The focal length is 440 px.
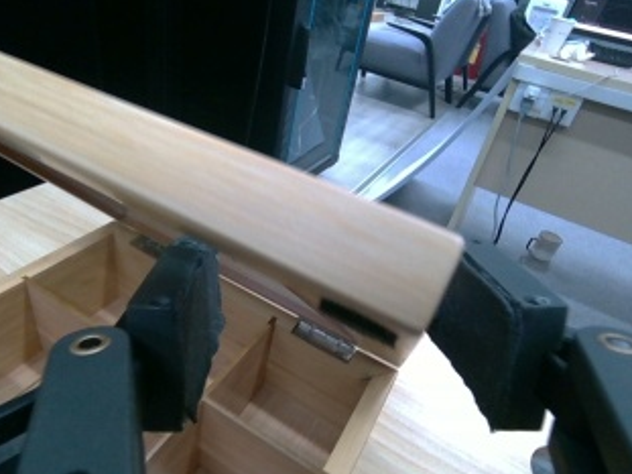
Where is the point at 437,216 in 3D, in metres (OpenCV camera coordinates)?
(0.531, -0.089, 1.971)

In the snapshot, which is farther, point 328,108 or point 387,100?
point 387,100

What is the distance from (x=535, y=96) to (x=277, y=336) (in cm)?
128.2

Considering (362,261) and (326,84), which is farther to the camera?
(326,84)

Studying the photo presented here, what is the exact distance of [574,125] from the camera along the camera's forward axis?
4.229 feet

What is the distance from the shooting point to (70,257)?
283 millimetres

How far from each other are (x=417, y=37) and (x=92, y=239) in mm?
3091

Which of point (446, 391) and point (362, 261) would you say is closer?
point (362, 261)

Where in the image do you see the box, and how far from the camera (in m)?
(267,397), 0.303 m

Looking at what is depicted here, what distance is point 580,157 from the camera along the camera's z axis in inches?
52.02

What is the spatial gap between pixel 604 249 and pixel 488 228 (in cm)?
58.0

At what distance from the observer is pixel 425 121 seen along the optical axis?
3053 mm

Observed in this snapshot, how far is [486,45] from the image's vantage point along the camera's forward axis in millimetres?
3315

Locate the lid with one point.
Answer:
[165, 184]

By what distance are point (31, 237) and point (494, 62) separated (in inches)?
140.65

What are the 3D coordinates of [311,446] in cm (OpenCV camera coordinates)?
(-0.3, 13.4, 28.3)

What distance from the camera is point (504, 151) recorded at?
1.40 m

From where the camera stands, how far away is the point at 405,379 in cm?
34.9

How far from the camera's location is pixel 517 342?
0.245 feet
